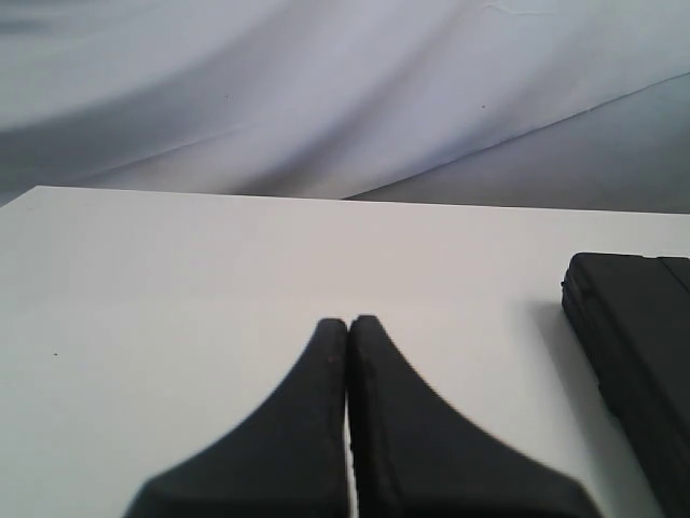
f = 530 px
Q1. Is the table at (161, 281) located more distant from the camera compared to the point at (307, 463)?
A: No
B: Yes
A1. B

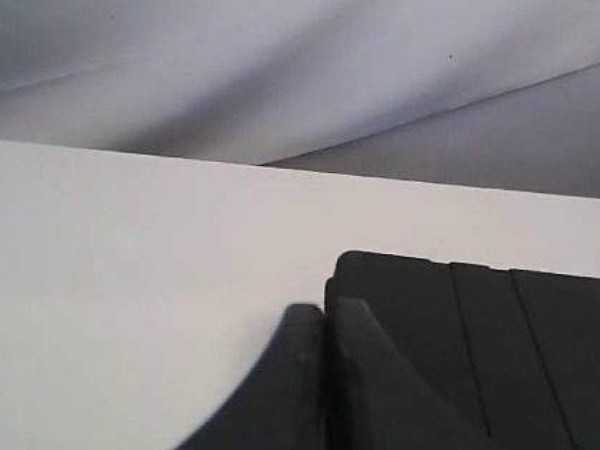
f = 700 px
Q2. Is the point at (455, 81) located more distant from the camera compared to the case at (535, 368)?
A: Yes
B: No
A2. A

